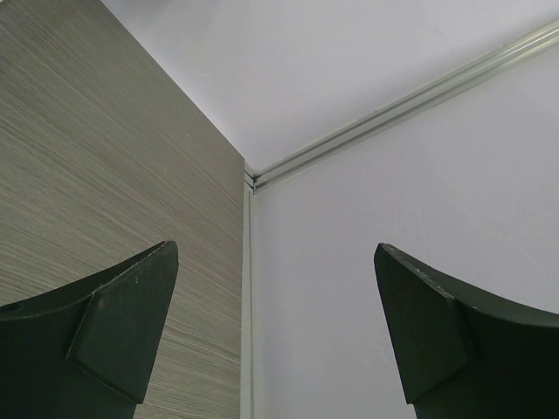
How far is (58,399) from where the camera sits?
0.074 metres

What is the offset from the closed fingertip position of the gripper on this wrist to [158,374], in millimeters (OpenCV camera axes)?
(-112, 137, 169)

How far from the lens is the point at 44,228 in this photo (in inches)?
11.00

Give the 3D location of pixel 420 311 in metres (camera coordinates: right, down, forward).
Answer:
(0.041, 0.030, 0.101)

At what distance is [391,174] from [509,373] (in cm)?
56.9

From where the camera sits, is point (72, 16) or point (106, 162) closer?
point (106, 162)

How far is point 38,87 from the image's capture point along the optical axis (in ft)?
1.088

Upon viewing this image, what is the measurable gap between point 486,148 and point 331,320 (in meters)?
0.360

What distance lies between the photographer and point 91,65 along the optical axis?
16.14 inches

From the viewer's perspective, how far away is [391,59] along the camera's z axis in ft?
1.976

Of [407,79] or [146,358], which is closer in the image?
[146,358]

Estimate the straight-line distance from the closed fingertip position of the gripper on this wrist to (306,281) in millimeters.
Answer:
438

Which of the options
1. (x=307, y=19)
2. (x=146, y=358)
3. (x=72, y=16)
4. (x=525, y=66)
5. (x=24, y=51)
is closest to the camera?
(x=146, y=358)

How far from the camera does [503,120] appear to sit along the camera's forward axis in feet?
1.779

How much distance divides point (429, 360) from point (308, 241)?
0.522 m

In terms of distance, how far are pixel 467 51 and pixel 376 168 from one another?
264 mm

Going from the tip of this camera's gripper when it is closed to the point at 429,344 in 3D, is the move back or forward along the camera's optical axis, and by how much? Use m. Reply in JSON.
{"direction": "back", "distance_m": 0.055}

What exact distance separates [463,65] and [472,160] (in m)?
0.209

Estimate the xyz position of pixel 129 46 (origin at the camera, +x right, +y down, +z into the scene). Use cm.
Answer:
(-22.5, -24.2, 50.4)

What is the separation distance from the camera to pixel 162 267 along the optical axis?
0.132 m

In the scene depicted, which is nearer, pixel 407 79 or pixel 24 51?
pixel 24 51

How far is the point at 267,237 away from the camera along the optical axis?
2.209ft

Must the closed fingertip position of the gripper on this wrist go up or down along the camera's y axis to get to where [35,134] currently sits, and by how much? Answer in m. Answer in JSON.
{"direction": "up", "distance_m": 0.085}

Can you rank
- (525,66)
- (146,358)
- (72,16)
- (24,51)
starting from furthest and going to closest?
(525,66), (72,16), (24,51), (146,358)

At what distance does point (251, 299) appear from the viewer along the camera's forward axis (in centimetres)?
55.4

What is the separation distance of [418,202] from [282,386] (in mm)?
347

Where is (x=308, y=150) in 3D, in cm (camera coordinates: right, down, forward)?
(5.9, -12.4, 72.5)
